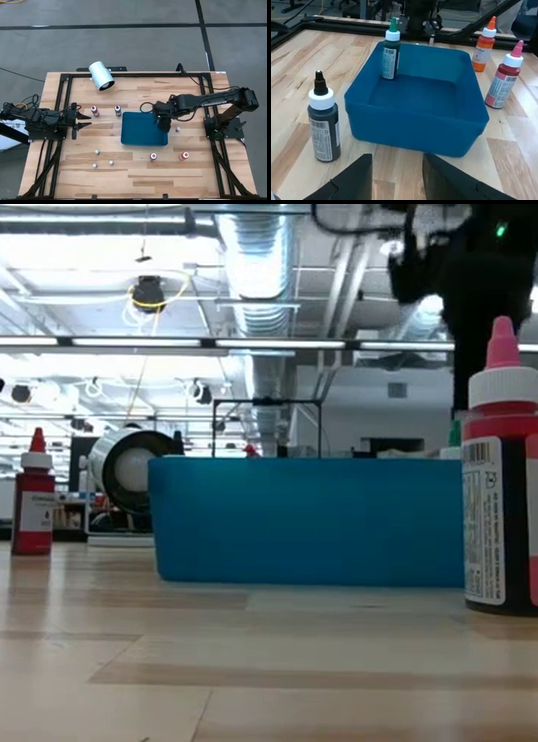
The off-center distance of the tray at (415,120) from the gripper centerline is 1.4 inches to the right.
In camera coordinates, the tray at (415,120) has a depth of 10.9 inches.
